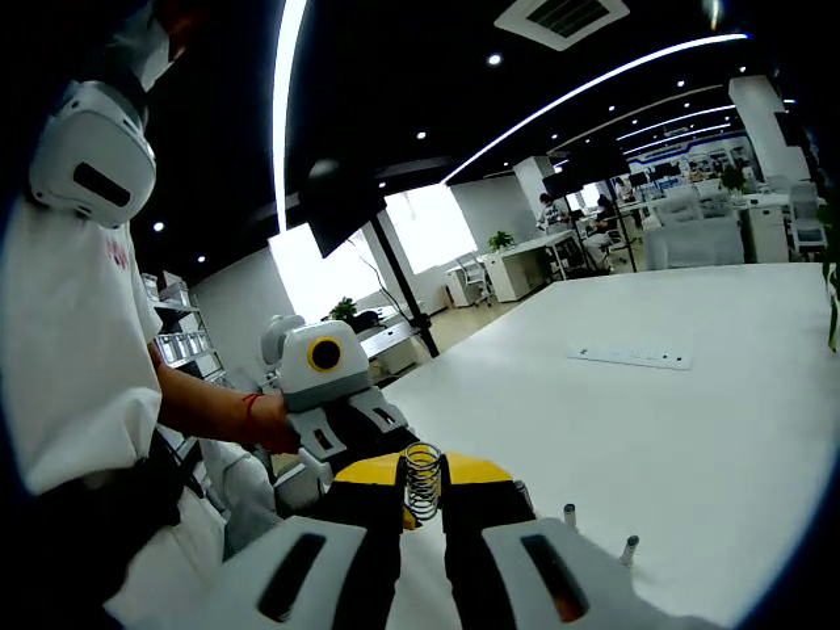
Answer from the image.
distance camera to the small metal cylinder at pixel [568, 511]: 189 mm
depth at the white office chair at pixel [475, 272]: 4818 mm
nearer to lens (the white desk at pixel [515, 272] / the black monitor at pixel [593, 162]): The black monitor
